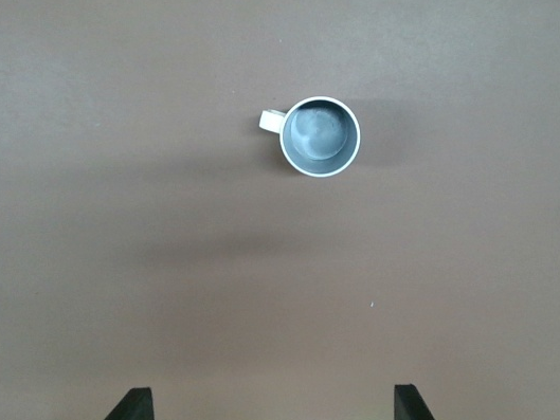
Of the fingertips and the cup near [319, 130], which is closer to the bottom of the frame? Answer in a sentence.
The fingertips are nearer the bottom of the frame than the cup near [319, 130].

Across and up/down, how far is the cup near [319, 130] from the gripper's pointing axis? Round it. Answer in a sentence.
The in-plane displacement from the gripper axis to the cup near [319, 130] amounts to 4 centimeters to the right and 16 centimeters up.

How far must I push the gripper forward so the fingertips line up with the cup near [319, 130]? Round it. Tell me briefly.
38 centimeters.

